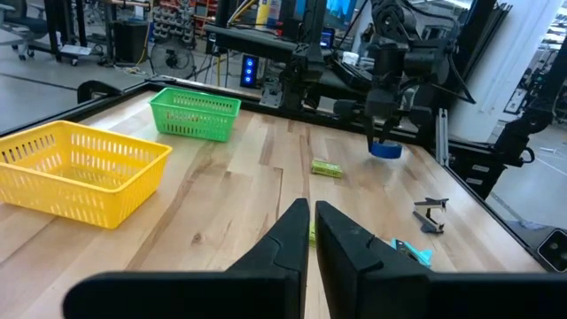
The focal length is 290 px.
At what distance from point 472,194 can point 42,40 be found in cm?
404.0

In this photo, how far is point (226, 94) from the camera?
763mm

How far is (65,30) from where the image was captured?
2.930 metres

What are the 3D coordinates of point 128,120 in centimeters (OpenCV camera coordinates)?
(-30.3, -8.0, 55.0)

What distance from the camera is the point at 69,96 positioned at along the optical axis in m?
2.308

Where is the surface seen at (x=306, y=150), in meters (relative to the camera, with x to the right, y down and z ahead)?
(0.042, -0.023, 0.577)

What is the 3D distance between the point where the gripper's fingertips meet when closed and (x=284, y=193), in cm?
32.8

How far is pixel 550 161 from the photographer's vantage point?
2366 millimetres

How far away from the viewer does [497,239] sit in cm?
45.2

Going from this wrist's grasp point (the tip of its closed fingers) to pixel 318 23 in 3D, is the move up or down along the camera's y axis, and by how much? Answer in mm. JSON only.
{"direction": "up", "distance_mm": 310}

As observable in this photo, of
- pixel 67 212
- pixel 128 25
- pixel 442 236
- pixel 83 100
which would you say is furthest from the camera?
pixel 128 25

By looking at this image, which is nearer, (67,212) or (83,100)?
(67,212)

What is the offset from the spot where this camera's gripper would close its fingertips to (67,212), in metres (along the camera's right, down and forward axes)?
(-0.240, 0.034, 0.189)

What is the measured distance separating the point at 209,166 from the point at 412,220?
1.090 feet

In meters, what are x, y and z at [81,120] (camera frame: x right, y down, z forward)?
(-0.368, -0.075, 0.512)

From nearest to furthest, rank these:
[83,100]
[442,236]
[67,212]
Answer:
[67,212], [442,236], [83,100]

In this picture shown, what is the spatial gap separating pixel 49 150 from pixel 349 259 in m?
0.434

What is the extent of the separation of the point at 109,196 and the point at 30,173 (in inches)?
3.01

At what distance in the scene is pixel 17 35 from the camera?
285.8 cm

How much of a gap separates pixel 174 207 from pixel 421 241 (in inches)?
13.40

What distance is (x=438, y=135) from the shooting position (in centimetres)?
70.8

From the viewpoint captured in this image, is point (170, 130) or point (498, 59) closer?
point (170, 130)

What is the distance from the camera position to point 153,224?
326 mm

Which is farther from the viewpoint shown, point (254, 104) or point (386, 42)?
point (254, 104)

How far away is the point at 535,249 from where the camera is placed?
1.433 feet

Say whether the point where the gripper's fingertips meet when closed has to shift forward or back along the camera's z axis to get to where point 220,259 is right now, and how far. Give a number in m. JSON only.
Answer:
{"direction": "forward", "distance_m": 0.194}

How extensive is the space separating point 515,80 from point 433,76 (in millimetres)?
2658
